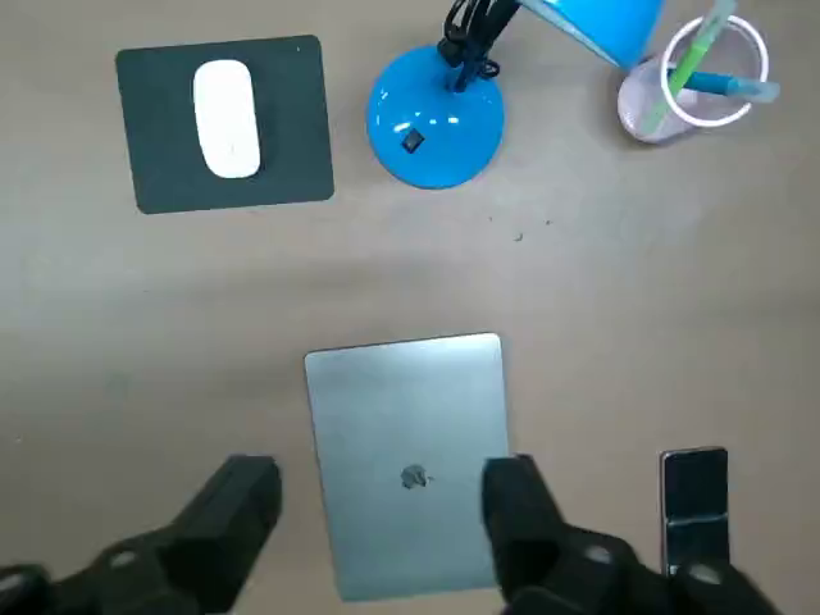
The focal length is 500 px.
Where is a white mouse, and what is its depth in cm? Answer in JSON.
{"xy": [223, 89], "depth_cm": 47.8}
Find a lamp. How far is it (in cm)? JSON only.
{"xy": [437, 105], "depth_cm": 49.5}
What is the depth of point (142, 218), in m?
0.52
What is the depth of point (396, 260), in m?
0.53
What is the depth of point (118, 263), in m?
0.53
